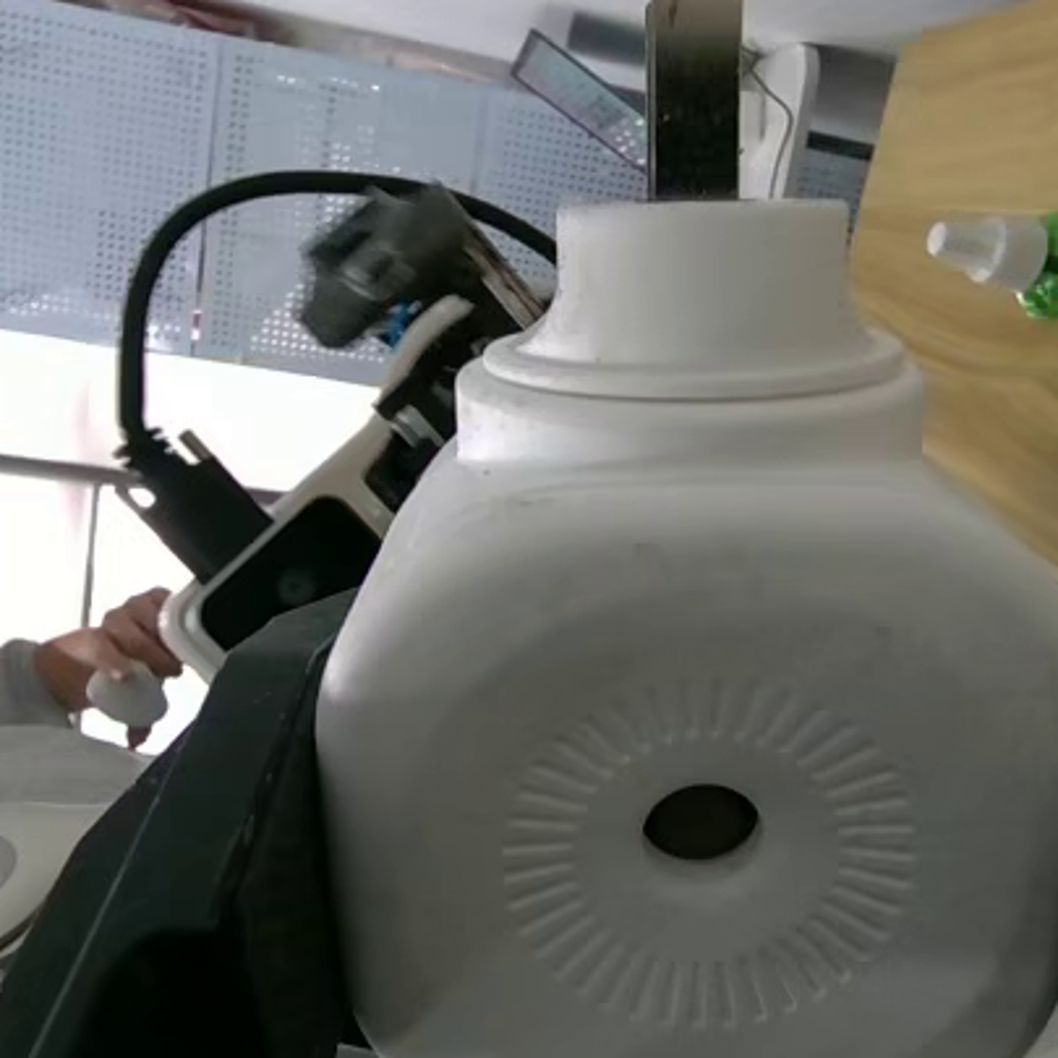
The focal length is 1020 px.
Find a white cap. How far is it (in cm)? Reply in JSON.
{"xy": [996, 252], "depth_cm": 42.2}
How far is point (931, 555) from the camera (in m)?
0.066
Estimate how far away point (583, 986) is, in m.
0.075
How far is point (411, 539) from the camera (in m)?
0.072
